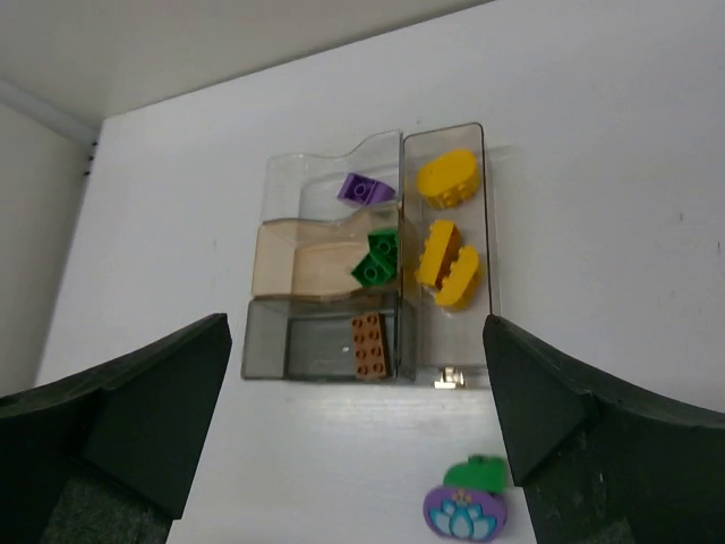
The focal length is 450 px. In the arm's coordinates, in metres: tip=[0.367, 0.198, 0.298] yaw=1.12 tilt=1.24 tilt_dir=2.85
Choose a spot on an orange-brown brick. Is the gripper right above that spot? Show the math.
Orange-brown brick: at (368, 348)
Spot straight below the gripper: (504, 387)
Error right in the image ≈ -0.123 m
Error up in the image ≈ 0.040 m
Image right, in the arm's axes = (cos(yaw), sin(yaw)) = (cos(1.12), sin(1.12)) = (0.436, 0.900)
Image up, in the arm's axes = (-sin(yaw), cos(yaw)) = (-0.900, 0.436)
Move = error right × image right + error up × image up = -0.123 × (0.436, 0.900) + 0.040 × (-0.900, 0.436) = (-0.090, -0.093) m
Goal = tip + move = (0.367, 0.198) + (-0.090, -0.093) = (0.277, 0.105) m
Length of the move = √((-0.090)² + (-0.093)²) = 0.129 m
Lined up (within 0.02 m)? 0.129 ≥ 0.02, so no
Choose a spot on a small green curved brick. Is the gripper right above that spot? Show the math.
Small green curved brick: at (482, 473)
Spot straight below the gripper: (504, 387)
Error right in the image ≈ -0.017 m
Error up in the image ≈ -0.067 m
Image right, in the arm's axes = (cos(yaw), sin(yaw)) = (cos(1.12), sin(1.12)) = (0.436, 0.900)
Image up, in the arm's axes = (-sin(yaw), cos(yaw)) = (-0.900, 0.436)
Move = error right × image right + error up × image up = -0.017 × (0.436, 0.900) + (-0.067) × (-0.900, 0.436) = (0.053, -0.045) m
Goal = tip + move = (0.367, 0.198) + (0.053, -0.045) = (0.420, 0.153) m
Length of the move = √(0.053² + (-0.045)²) = 0.070 m
Lined up (within 0.02 m)? 0.070 ≥ 0.02, so no
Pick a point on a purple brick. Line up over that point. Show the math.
Purple brick: at (364, 192)
Spot straight below the gripper: (504, 387)
Error right in the image ≈ -0.122 m
Error up in the image ≈ 0.204 m
Image right, in the arm's axes = (cos(yaw), sin(yaw)) = (cos(1.12), sin(1.12)) = (0.436, 0.900)
Image up, in the arm's axes = (-sin(yaw), cos(yaw)) = (-0.900, 0.436)
Move = error right × image right + error up × image up = -0.122 × (0.436, 0.900) + 0.204 × (-0.900, 0.436) = (-0.237, -0.021) m
Goal = tip + move = (0.367, 0.198) + (-0.237, -0.021) = (0.130, 0.177) m
Length of the move = √((-0.237)² + (-0.021)²) = 0.238 m
Lined up before moving (within 0.02 m)? 0.238 ≥ 0.02, so no
